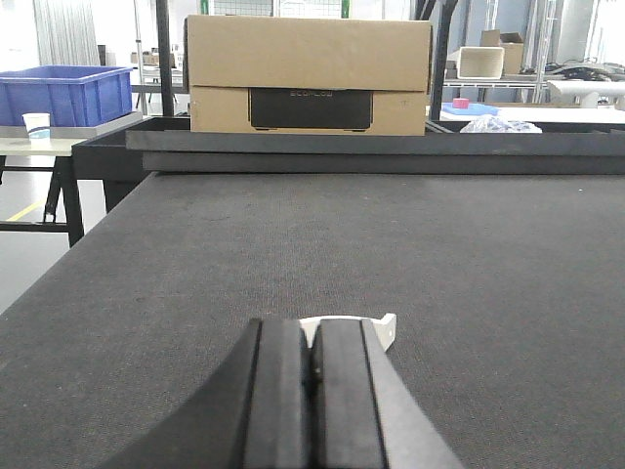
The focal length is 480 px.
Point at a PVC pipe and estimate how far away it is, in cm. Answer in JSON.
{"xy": [386, 329], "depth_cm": 39.7}
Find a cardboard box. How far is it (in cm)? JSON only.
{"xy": [308, 72], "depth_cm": 90.2}
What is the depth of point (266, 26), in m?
0.877
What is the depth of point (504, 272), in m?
0.534
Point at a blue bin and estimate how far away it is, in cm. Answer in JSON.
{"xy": [63, 93], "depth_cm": 138.8}
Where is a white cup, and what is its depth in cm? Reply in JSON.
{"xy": [36, 124], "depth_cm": 132.2}
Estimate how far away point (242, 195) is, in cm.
80.0
